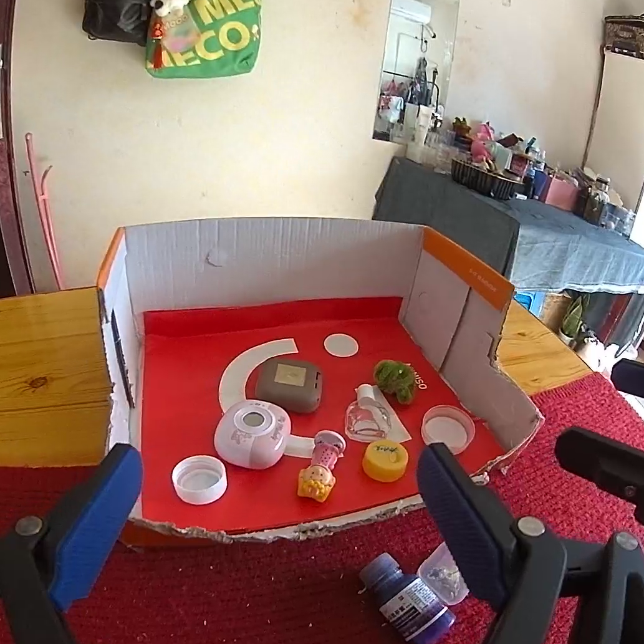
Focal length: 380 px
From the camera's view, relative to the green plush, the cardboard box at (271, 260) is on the left.
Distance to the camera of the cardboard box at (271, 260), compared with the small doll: farther.
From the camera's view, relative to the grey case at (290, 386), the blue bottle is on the right.
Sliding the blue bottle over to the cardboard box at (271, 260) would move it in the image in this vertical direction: up.
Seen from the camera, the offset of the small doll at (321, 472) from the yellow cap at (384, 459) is 0.040 m left, 0.000 m down and 0.017 m back.
